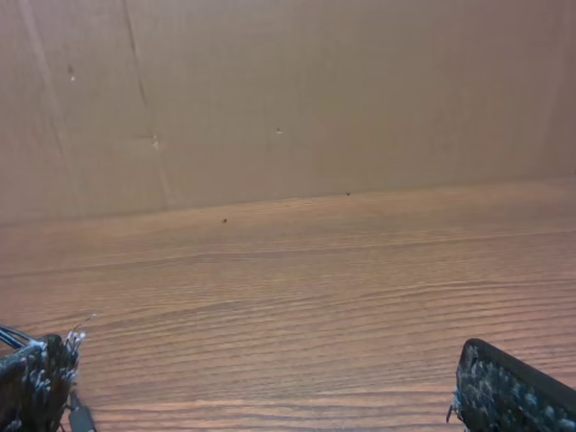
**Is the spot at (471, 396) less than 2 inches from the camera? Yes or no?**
no

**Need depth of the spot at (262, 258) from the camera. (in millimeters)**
480 millimeters

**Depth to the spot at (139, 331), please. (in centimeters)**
37.5 centimeters

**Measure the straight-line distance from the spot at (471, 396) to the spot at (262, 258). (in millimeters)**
396 millimeters

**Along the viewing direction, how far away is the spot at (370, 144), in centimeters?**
60.6 centimeters

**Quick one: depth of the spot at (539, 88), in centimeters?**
58.0 centimeters

